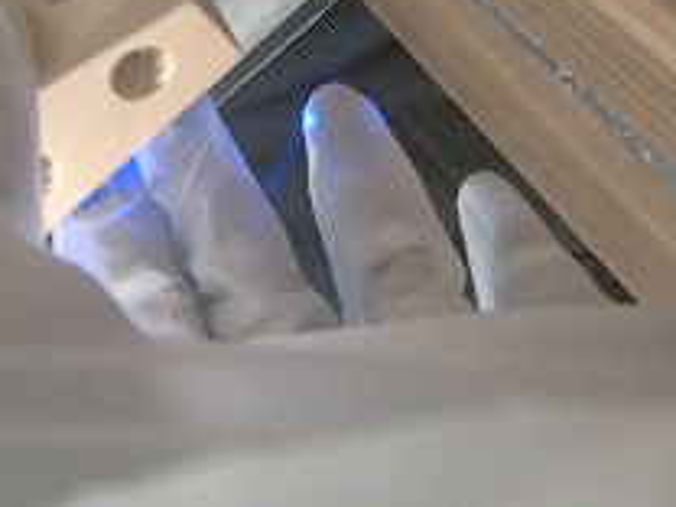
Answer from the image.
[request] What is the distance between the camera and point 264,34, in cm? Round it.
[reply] It's roughly 85 cm from the lens.
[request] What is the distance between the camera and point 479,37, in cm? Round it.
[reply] Close to 42 cm.
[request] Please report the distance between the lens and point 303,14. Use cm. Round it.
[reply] Somewhere near 80 cm.
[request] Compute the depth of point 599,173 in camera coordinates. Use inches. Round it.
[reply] About 15 in.
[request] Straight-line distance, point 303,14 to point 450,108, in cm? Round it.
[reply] I'd say 24 cm.
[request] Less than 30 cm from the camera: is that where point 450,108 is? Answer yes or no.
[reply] No
